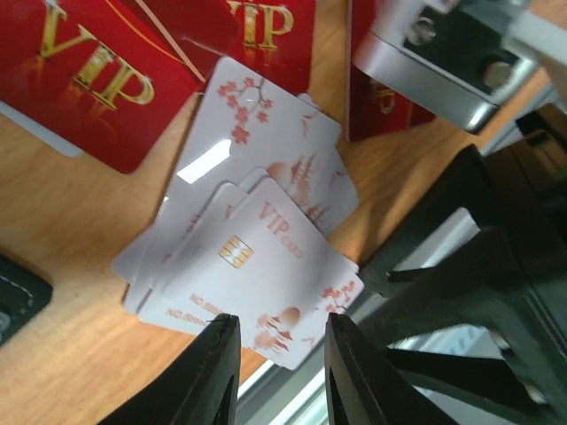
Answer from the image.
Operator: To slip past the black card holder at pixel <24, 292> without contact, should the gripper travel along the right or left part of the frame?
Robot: right
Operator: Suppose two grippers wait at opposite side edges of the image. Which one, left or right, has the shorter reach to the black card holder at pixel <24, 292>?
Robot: left
